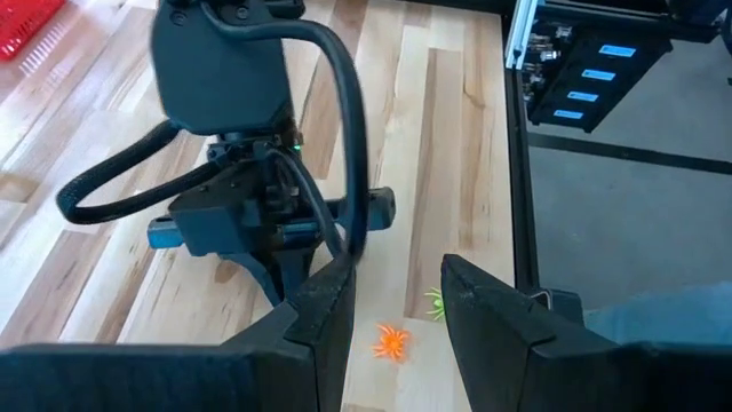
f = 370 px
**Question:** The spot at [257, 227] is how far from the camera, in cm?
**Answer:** about 20.7 cm

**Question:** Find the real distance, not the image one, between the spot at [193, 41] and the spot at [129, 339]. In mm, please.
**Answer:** about 239 mm

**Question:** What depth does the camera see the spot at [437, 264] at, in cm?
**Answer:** about 33.0 cm

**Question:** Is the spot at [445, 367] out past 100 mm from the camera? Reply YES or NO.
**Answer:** YES

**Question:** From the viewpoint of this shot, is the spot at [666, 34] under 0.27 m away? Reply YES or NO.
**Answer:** NO

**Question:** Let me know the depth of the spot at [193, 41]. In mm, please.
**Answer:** about 169 mm

